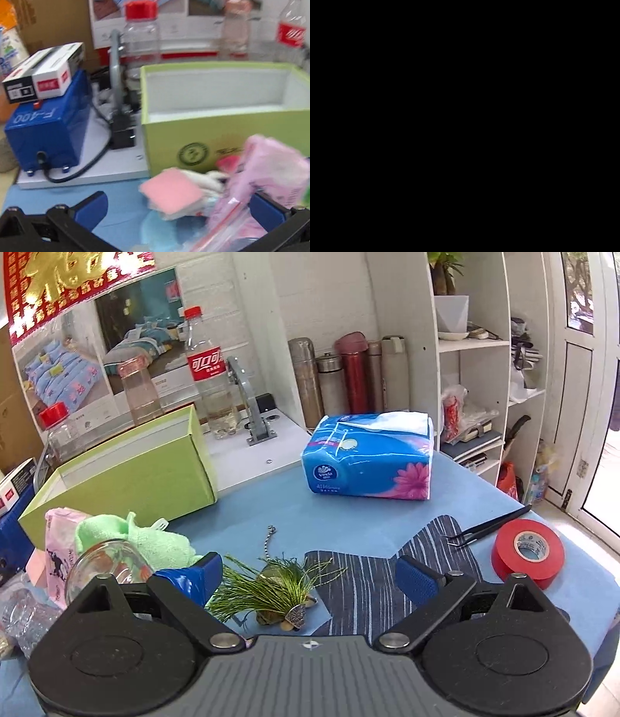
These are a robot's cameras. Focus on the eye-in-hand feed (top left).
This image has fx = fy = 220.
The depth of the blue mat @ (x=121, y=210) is 250 millimeters.
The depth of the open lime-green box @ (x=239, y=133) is 228 millimeters.
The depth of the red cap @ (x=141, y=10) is 314 millimeters.
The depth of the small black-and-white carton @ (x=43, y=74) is 267 millimeters.
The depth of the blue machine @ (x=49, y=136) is 260 millimeters.
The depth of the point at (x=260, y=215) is 111 millimeters.
